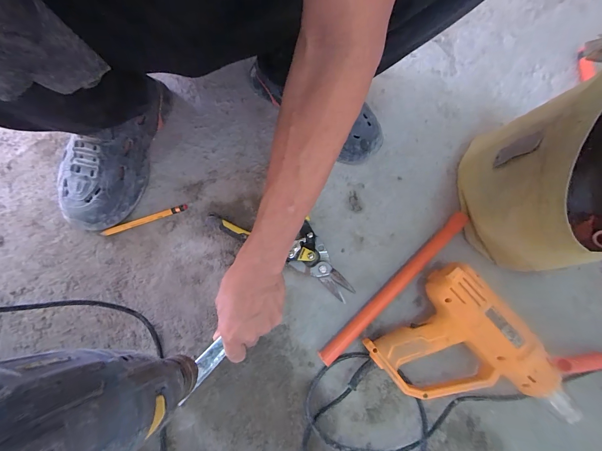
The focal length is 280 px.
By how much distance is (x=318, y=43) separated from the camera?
0.700 feet

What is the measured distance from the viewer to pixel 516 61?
574 mm

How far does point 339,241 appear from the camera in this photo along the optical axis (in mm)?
449

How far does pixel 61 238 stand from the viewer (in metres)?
0.427

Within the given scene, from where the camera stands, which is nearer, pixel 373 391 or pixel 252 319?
pixel 252 319

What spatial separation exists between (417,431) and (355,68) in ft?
1.494

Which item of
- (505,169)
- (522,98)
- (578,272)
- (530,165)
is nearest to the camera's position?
(530,165)

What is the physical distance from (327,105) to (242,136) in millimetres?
295

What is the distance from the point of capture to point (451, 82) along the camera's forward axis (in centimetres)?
55.7

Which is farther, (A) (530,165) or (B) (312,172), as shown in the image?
(A) (530,165)

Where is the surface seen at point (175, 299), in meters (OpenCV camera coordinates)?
(-0.184, 0.108, 0.410)

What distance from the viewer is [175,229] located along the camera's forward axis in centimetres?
43.8

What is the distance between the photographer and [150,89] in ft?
1.505

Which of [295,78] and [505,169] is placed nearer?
[295,78]

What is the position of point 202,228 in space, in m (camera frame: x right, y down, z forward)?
(-0.154, 0.005, 0.437)

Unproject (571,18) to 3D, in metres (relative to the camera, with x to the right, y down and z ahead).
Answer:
(0.599, -0.459, 0.618)

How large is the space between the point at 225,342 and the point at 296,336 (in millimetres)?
114

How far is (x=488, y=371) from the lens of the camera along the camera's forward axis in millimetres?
371

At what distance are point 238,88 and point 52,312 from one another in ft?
1.512

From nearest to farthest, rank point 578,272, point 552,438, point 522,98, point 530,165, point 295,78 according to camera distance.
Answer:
1. point 295,78
2. point 530,165
3. point 552,438
4. point 578,272
5. point 522,98

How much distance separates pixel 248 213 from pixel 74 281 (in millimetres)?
270

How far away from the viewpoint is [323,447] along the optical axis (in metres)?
0.366

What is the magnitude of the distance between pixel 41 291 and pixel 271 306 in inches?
13.62
